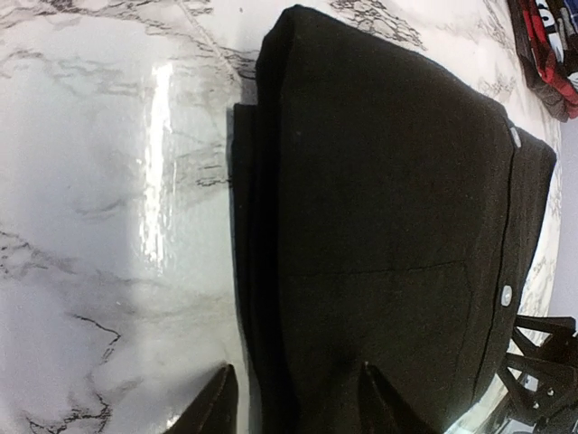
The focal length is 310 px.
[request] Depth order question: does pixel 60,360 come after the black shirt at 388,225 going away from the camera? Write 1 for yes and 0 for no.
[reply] 0
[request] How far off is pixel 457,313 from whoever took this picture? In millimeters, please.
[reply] 159 millimeters
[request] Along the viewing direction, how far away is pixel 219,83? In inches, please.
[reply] 3.3 inches
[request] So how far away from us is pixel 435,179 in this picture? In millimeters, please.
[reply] 129 millimeters
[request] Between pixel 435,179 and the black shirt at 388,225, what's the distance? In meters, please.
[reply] 0.038 meters
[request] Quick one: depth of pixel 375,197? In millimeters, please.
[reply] 109 millimeters
